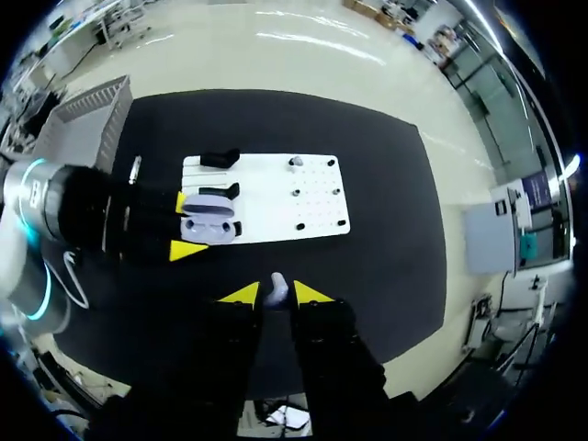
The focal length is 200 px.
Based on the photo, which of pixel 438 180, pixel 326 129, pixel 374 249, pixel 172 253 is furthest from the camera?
pixel 438 180

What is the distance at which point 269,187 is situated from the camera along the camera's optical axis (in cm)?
33.2

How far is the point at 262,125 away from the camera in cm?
36.2

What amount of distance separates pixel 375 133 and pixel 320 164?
21.3cm

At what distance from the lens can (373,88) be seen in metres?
0.518

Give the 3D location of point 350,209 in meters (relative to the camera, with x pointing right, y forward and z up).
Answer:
(0.132, 0.364, 0.009)

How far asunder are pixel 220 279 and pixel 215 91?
0.394 m

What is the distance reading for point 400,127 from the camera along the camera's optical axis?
472mm

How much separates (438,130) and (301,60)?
697 millimetres

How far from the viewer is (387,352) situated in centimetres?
31.8

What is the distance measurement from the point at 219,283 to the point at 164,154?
0.835ft

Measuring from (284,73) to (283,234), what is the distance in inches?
17.34

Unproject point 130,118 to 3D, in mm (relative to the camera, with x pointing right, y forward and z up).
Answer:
(-351, 300, 222)

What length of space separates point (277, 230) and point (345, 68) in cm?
61.0

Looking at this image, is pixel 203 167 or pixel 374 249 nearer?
pixel 203 167

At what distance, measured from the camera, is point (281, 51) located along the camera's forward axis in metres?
0.461

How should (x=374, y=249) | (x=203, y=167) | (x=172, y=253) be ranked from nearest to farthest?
(x=172, y=253) → (x=203, y=167) → (x=374, y=249)

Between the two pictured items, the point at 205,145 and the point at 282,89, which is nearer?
the point at 205,145

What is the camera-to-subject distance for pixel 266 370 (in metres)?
0.267

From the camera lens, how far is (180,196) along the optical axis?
0.543 ft

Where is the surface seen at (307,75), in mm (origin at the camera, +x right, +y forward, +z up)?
(70, 452, 399)

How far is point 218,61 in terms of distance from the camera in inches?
16.11

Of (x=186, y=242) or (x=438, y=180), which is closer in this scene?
(x=186, y=242)
